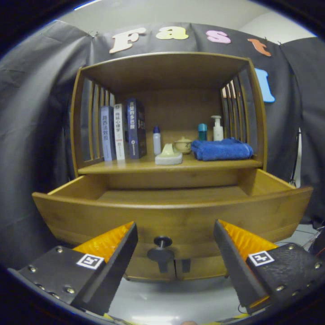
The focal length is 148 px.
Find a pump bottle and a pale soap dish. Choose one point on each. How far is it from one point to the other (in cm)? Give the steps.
Pump bottle: at (217, 128), depth ~ 60.3 cm
Pale soap dish: at (168, 157), depth ~ 38.8 cm
Difference across the image ~ 25.8 cm
Depth difference = 60.3 - 38.8 = 21.5 cm
Straight-line distance = sqrt(difference across the image**2 + depth difference**2) = sqrt(25.8**2 + 21.5**2) = 33.6 cm
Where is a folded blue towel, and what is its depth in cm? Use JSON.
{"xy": [221, 149], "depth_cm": 40.9}
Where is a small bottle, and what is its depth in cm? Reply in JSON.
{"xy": [157, 140], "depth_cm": 59.9}
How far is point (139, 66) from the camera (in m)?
0.368
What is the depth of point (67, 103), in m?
0.606
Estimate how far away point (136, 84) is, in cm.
53.7
